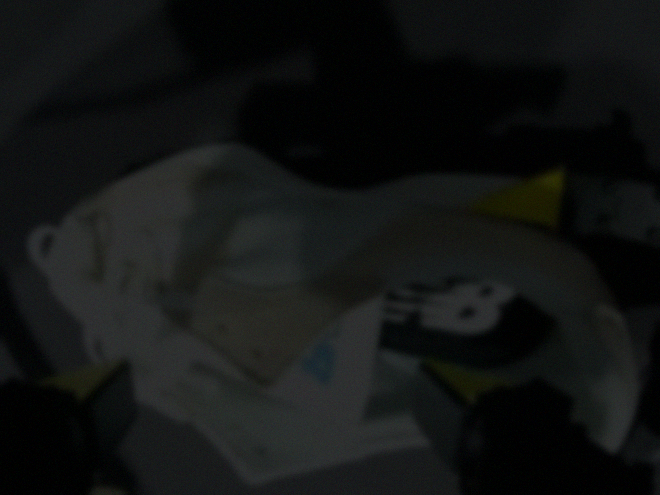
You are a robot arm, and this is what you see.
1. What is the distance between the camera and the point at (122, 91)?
About 19.8cm.
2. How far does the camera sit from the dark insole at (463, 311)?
About 15.7cm.
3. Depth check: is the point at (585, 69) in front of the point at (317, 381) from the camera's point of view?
No.
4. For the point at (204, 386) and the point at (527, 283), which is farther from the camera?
The point at (204, 386).
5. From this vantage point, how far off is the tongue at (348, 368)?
About 11.5cm.
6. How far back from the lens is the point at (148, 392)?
About 13.6cm.
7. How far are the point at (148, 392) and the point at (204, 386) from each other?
About 2.7cm.
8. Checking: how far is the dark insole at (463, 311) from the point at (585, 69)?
About 13.0cm.
